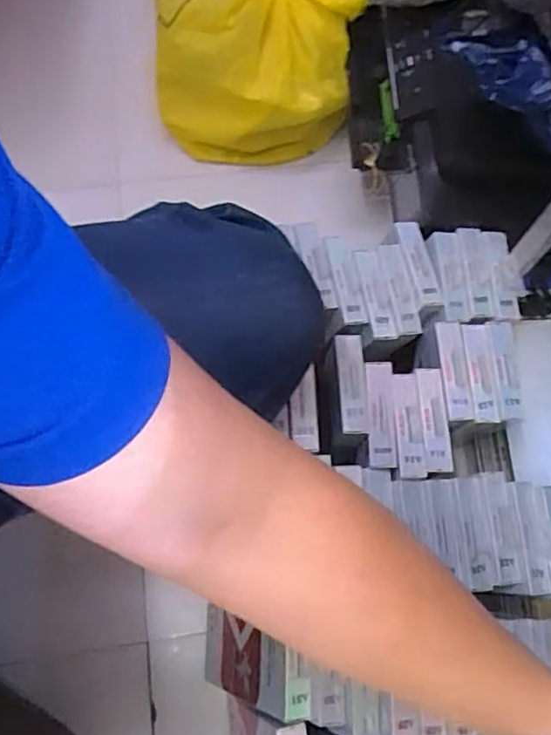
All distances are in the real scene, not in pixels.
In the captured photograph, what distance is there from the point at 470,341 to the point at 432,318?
0.045m

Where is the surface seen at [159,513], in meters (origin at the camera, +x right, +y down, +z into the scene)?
(-0.046, 0.058, 0.262)

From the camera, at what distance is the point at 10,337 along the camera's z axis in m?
0.206

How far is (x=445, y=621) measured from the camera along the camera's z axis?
336mm

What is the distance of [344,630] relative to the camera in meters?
0.329

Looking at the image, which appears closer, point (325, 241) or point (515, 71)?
point (515, 71)

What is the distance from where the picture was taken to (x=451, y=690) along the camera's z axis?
0.356m

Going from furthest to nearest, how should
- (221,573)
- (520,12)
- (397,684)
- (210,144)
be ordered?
1. (210,144)
2. (520,12)
3. (397,684)
4. (221,573)

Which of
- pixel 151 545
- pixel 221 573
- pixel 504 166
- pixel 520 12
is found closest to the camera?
pixel 151 545

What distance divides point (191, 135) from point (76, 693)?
72.3 cm

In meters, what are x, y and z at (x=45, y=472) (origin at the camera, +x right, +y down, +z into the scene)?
(-0.082, 0.037, 0.234)

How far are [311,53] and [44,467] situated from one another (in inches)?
28.08

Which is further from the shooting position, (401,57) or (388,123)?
(388,123)

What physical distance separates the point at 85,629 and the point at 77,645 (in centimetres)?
2.0

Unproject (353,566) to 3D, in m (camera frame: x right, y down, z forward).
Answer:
(0.038, 0.094, 0.310)

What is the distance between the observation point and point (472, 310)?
2.177 feet

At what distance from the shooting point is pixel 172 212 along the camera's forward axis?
0.493 m

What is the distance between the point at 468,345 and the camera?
2.125ft

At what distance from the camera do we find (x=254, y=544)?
299 millimetres

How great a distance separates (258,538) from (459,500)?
37.1 cm

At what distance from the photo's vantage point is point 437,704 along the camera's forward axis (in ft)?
1.218

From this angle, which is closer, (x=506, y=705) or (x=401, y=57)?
(x=506, y=705)

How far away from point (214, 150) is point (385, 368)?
1.519 ft
